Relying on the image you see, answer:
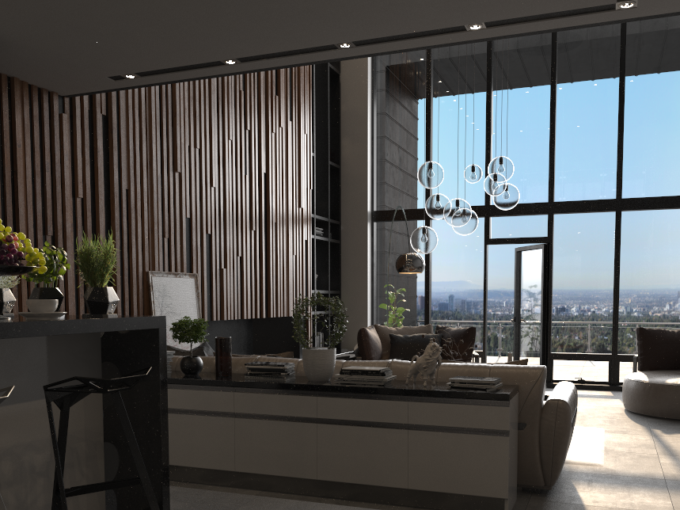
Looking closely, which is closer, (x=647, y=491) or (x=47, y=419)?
(x=47, y=419)

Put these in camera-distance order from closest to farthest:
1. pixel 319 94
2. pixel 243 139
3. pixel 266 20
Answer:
1. pixel 266 20
2. pixel 243 139
3. pixel 319 94

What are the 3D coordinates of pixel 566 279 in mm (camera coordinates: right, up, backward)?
(3101, -335, -9525)

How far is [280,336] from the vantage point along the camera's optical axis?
28.2ft

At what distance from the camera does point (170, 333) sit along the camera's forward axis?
19.6 feet

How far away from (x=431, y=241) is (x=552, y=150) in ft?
14.4

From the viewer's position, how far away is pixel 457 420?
3.82 meters

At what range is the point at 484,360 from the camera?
9742 millimetres

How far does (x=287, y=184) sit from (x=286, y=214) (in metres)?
0.35

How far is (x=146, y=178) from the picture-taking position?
5933 mm

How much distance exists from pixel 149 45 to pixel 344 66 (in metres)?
6.79

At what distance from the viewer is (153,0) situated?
11.5 feet

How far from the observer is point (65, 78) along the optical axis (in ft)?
15.4

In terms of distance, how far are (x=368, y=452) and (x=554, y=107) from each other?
22.9 ft

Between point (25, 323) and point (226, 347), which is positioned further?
point (226, 347)

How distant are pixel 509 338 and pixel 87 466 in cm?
1234

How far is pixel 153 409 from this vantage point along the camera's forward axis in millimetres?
2807

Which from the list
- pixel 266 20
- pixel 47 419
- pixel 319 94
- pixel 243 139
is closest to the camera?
pixel 47 419

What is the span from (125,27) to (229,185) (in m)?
3.35

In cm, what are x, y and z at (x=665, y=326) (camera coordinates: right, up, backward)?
(427, -94, -903)

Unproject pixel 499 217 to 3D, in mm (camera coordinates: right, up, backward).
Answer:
(2241, 517, -9917)

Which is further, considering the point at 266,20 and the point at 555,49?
the point at 555,49

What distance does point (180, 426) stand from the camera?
4.48m
